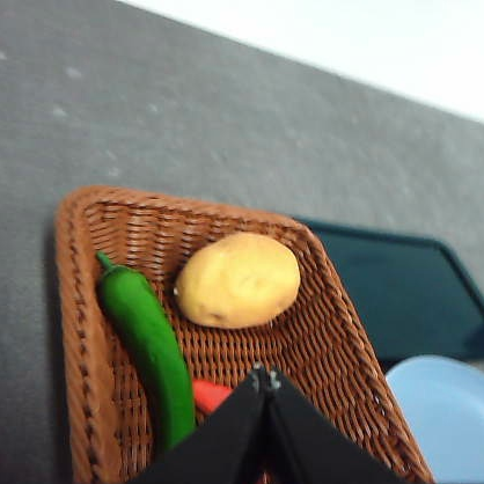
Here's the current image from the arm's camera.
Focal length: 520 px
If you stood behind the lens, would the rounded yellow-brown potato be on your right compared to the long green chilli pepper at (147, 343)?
Yes
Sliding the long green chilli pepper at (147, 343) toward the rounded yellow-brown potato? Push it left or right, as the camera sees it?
Right
